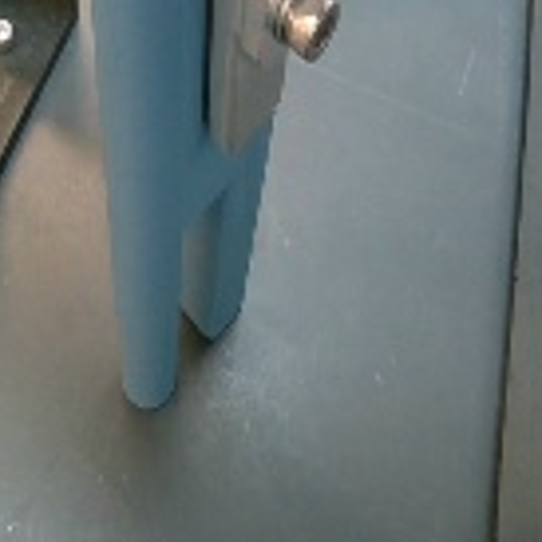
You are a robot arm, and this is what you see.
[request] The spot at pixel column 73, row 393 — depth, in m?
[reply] Approx. 0.217 meters.
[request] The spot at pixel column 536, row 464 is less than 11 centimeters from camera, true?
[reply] No.
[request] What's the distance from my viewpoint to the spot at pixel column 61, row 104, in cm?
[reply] Approx. 26.0 centimeters.
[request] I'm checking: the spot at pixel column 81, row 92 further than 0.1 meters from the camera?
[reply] Yes.
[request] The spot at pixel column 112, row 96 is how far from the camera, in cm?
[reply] Approx. 12.9 centimeters.
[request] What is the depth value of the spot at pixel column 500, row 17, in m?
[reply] Approx. 0.334 meters.
